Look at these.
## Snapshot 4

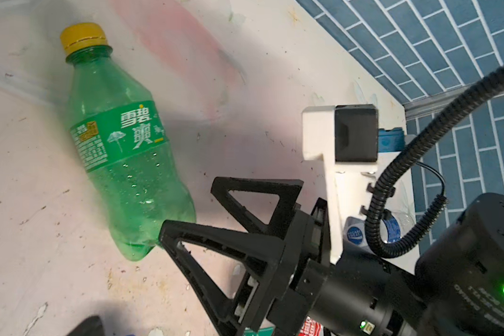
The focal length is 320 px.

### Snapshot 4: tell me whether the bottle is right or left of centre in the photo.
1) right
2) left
2)

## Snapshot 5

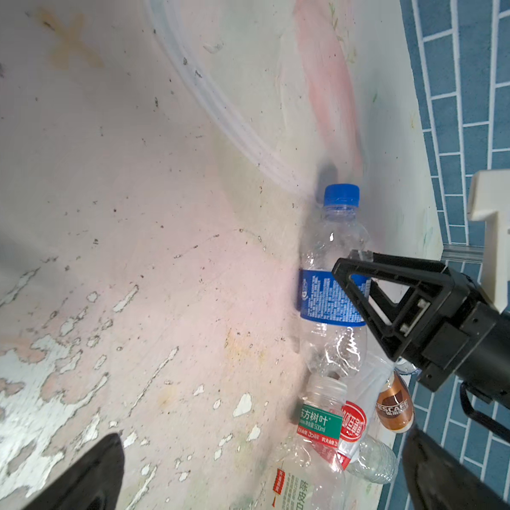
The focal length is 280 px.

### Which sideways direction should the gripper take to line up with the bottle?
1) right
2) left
1)

